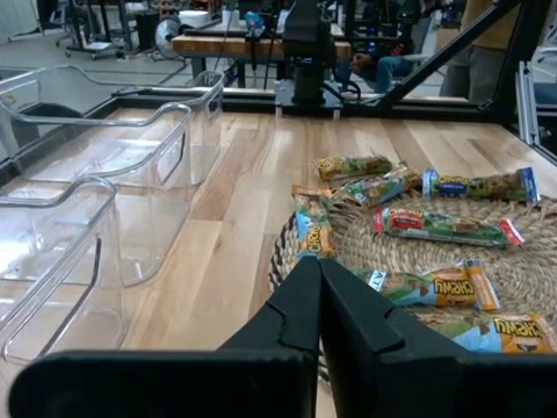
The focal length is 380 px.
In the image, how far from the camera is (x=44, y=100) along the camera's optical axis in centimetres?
54.5

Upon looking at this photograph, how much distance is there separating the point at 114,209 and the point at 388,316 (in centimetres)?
19.6

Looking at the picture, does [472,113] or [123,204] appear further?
[472,113]

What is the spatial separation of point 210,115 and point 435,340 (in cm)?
49.1

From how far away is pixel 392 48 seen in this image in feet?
8.827

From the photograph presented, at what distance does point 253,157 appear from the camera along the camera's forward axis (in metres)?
0.538

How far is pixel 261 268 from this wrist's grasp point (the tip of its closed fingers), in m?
0.224

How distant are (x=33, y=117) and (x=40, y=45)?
4709 millimetres

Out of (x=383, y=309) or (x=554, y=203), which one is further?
(x=554, y=203)

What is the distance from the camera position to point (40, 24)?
422.5cm

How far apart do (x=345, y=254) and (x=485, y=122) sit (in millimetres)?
546

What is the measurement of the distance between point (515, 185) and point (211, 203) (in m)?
0.355

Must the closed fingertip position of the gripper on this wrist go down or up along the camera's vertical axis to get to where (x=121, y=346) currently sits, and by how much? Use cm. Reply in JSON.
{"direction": "down", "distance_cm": 7.3}

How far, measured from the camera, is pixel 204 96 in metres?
0.459

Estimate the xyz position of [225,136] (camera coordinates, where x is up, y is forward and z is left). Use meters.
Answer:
(0.117, 0.610, 0.085)

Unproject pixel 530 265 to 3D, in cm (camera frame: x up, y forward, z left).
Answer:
(-5.0, 32.6, -22.5)

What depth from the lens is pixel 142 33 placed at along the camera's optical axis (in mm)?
4240

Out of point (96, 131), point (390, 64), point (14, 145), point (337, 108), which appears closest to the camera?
point (14, 145)

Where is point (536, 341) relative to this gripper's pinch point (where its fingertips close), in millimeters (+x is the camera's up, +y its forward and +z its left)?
(-68, 131, -157)

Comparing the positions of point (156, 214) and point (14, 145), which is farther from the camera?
point (14, 145)

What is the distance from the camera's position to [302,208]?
1.226 feet

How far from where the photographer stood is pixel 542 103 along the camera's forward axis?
29.82 inches

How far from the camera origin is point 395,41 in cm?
267.3

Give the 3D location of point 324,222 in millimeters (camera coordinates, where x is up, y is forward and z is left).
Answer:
(-12, 340, -42)

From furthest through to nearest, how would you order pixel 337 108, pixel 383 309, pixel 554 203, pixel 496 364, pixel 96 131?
pixel 337 108 > pixel 96 131 > pixel 554 203 > pixel 383 309 > pixel 496 364

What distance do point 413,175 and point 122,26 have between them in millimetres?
4636

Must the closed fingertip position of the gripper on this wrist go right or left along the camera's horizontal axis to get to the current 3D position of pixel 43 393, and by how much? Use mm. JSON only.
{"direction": "left", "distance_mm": 35}
